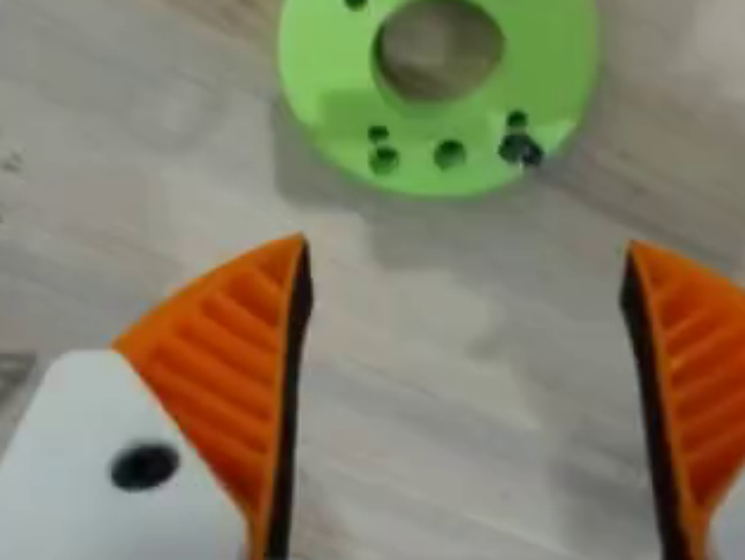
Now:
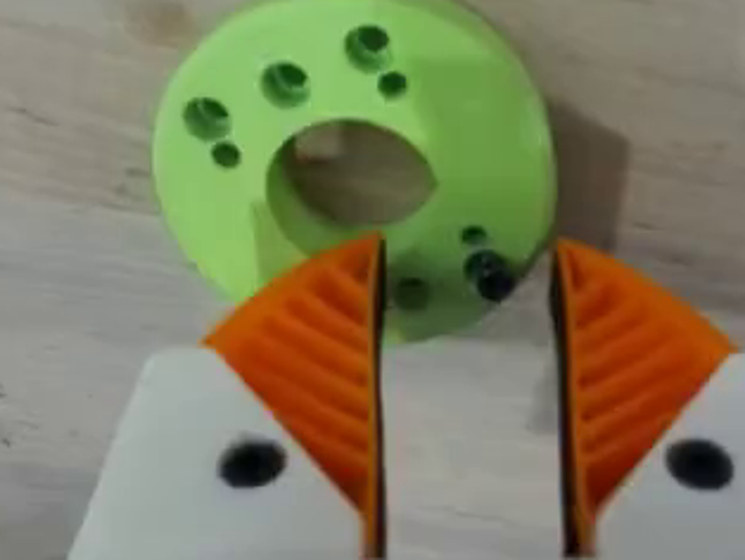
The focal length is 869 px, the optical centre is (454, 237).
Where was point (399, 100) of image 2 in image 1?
out of view
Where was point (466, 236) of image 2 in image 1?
[511, 119]
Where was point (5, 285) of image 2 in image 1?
[77, 67]
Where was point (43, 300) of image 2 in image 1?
[106, 90]
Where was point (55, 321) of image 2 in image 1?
[108, 113]
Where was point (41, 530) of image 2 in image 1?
out of view
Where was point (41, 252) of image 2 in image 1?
[126, 46]
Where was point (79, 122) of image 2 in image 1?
out of view
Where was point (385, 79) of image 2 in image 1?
out of view
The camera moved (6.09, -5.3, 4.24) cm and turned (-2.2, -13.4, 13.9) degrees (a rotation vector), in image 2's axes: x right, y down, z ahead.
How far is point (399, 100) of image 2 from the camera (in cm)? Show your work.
In image 1: out of view, so can't triangulate
Depth by eye ≈ 17.7 cm
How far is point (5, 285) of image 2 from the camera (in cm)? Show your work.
In image 1: (77, 67)
Lens distortion: small
Without the rotation = (77, 67) rotated by (2.2, 13.4, -13.9) degrees = (266, 112)
Disparity in x = 266 - 5 = 261 px
Pixels from centre = 266 - 454 = -188 px
Depth = (focal length * move right - pixels from centre * move ahead) / disparity = (869 * 6.09 - (-188) * 4.24) / 261 = (5292.21 - (-797.12)) / 261 = 6089.33 / 261 = 23.3 cm
